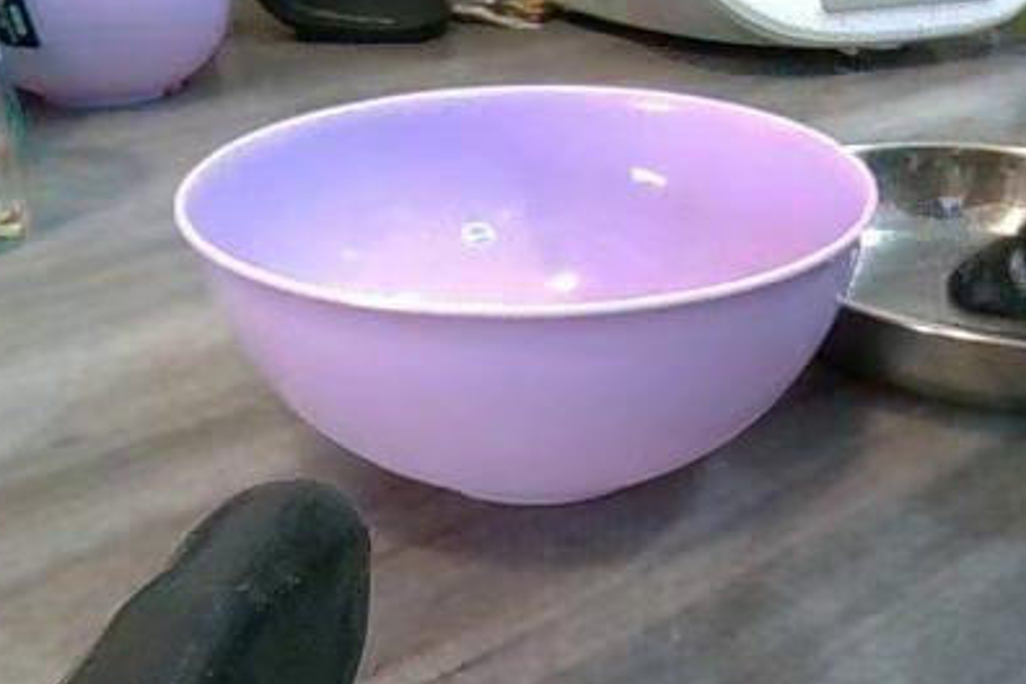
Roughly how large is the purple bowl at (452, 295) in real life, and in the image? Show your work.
True span ≈ 11.5 cm
Edges: (221, 295), (845, 295)
Span in the image = 845 - 221 = 624 px
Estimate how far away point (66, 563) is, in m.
0.212
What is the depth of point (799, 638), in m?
0.197
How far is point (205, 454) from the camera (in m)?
0.246
